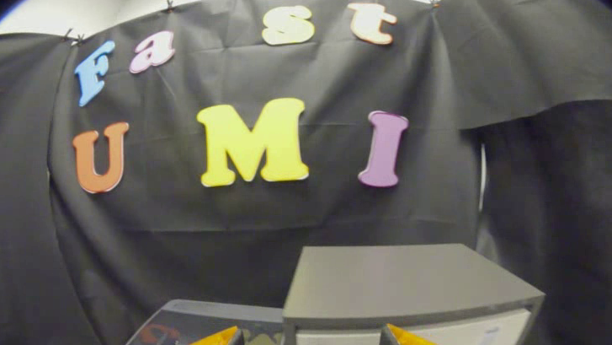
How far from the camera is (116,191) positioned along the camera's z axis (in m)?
0.704

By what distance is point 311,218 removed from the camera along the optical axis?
68.7 centimetres

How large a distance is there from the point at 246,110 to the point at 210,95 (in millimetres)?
119

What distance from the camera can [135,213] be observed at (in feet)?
2.278

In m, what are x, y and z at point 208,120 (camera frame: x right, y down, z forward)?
(-0.261, -0.172, 0.692)

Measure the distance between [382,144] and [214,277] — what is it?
2.046ft

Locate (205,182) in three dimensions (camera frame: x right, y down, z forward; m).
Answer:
(-0.264, 0.022, 0.684)

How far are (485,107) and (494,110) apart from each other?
0.034m

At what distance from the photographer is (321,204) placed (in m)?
0.687

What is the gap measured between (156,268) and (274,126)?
0.584m

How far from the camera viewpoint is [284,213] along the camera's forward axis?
68.7 centimetres

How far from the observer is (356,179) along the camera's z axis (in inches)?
27.33

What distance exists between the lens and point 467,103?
27.81 inches

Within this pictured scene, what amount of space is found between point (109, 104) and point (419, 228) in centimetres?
105.9

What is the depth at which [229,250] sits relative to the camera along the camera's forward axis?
2.242ft

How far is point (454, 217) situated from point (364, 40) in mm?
642

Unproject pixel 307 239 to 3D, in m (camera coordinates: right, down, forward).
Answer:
(0.004, 0.197, 0.686)

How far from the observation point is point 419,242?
0.667 m
